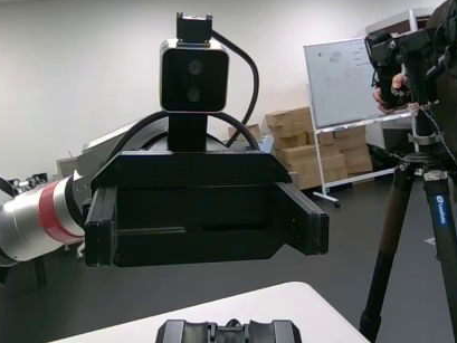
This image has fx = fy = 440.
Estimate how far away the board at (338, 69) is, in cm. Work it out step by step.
Real size ≈ 88.2 cm
Edge pixels: (334, 42), (348, 121)
Size in pixels = sqrt((348 - 334)^2 + (121 - 42)^2) = 80 px
Depth = focal length * real size / size in pixels = 440 * 88.2 / 80 = 485.1 cm
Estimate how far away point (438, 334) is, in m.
2.047
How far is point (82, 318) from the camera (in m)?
2.780
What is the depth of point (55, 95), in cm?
482.9
